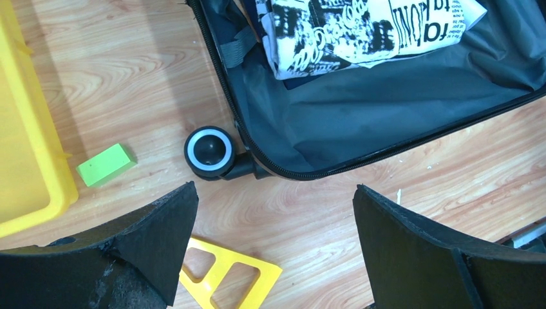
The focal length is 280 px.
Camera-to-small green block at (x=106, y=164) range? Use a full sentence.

The small green block at (x=106, y=164) appears at a camera distance of 29.4 cm.

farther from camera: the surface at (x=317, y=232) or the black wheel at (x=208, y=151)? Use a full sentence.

Of the surface at (x=317, y=232) and the black wheel at (x=208, y=151), the one farther from the camera is the surface at (x=317, y=232).

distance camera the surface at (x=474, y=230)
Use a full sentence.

The image puts the surface at (x=474, y=230) at a depth of 40.1 cm.

